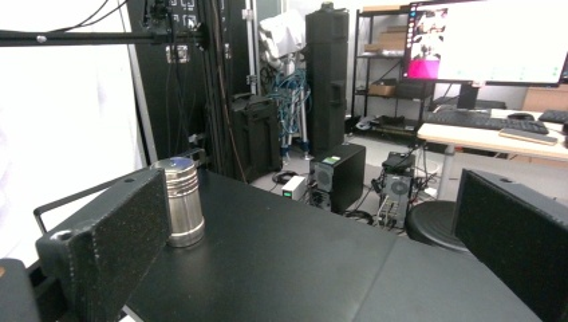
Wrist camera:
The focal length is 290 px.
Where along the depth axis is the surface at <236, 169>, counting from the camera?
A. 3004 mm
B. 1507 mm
B

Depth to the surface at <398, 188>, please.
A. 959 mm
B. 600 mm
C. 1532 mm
C

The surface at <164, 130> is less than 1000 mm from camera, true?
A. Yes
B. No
B

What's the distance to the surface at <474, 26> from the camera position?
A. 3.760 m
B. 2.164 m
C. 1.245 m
C

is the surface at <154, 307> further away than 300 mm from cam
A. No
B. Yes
A

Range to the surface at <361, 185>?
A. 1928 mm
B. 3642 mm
A

